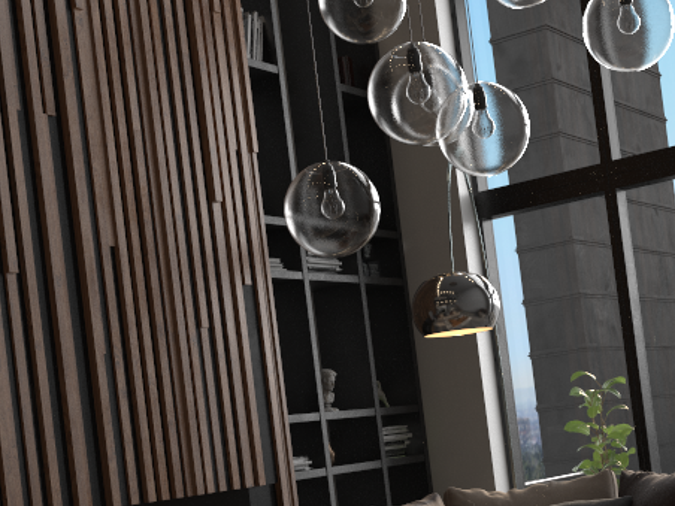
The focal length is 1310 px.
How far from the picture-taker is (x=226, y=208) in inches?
246

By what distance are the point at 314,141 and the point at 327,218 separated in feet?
14.5

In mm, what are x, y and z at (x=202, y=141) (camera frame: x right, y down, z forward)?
(-620, -509, 6246)

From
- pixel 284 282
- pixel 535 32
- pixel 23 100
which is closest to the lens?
pixel 23 100

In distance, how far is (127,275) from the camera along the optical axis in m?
5.65

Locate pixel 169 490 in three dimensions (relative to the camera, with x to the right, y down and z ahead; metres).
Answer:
(-0.72, 1.02, 5.63)

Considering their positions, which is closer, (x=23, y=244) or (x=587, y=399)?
(x=23, y=244)

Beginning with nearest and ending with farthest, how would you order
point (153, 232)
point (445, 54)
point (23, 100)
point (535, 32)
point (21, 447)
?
point (445, 54), point (21, 447), point (23, 100), point (153, 232), point (535, 32)

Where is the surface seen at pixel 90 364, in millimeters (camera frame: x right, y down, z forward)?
(-1003, 463, 5411)

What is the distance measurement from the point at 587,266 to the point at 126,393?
2.96 m

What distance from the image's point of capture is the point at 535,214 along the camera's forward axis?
754 centimetres

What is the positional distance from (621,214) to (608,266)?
1.01 feet

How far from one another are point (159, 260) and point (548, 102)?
275cm

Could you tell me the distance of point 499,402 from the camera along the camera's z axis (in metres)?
7.49

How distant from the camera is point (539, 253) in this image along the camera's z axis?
7.51 metres

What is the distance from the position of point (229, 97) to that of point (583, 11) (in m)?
2.15

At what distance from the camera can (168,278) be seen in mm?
5866

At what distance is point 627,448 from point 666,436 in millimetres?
242

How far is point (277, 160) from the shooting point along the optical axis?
23.2ft

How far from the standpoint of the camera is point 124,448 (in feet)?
17.9

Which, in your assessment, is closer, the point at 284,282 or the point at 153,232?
the point at 153,232

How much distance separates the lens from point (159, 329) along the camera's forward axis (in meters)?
5.74

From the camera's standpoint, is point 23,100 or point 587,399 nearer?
point 23,100
